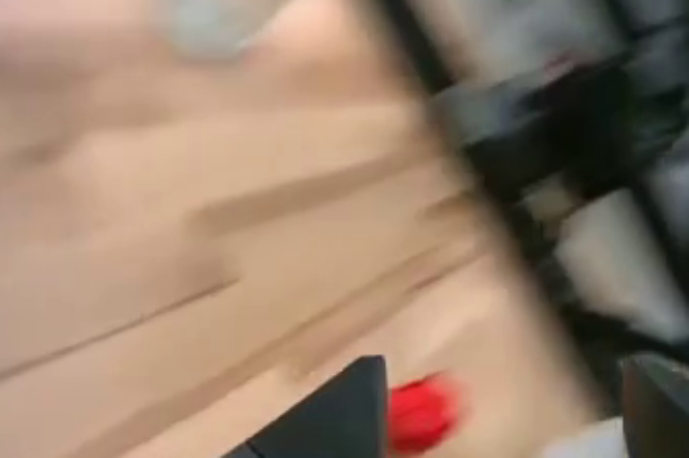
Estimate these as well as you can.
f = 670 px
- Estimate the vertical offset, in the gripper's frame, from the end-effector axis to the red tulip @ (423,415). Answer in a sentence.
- The up/down move of the end effector in its own frame that lines it up with the red tulip @ (423,415) is 14.8 centimeters down.
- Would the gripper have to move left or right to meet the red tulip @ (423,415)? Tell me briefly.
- The red tulip @ (423,415) lies to the gripper's left.
